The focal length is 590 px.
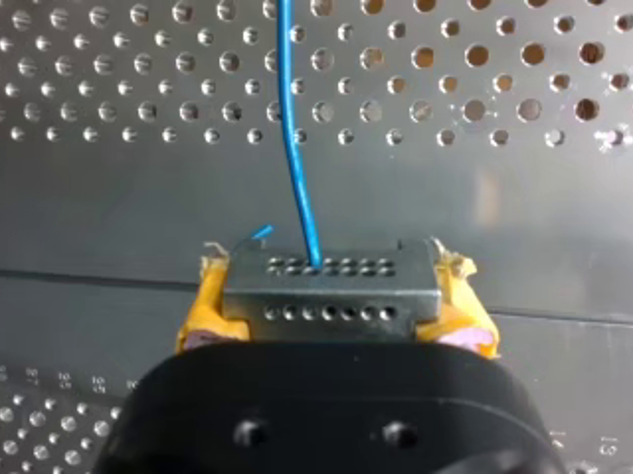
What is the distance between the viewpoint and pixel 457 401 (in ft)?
0.254

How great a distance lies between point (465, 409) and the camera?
7.6 cm

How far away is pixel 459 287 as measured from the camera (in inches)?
4.88

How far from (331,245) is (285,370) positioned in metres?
0.172

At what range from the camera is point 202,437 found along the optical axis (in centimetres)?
7.4

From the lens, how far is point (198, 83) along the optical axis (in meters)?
0.255

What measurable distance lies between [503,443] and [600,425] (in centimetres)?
19.8

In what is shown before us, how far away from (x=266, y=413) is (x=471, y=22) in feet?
0.618

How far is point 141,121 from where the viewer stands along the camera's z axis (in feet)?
0.872

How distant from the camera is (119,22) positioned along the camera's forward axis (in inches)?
10.18

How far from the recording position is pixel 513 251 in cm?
23.4

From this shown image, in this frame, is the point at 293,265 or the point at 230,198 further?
the point at 230,198

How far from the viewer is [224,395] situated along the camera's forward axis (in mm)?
79

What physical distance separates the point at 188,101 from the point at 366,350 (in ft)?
0.647

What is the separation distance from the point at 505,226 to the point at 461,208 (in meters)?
0.018

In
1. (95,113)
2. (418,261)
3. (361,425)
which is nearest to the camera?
(361,425)

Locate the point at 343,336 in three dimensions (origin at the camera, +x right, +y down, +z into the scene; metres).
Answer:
(0.005, 0.020, 0.120)

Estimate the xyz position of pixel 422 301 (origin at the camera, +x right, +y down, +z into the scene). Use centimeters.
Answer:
(2.1, 1.3, 11.5)

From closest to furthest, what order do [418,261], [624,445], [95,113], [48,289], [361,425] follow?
[361,425] < [418,261] < [624,445] < [95,113] < [48,289]

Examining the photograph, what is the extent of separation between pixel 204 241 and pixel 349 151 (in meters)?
0.079

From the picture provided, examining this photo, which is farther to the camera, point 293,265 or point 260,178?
point 260,178

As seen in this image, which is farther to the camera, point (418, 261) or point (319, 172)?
point (319, 172)

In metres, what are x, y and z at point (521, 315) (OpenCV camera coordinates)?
(0.083, 0.032, 0.239)
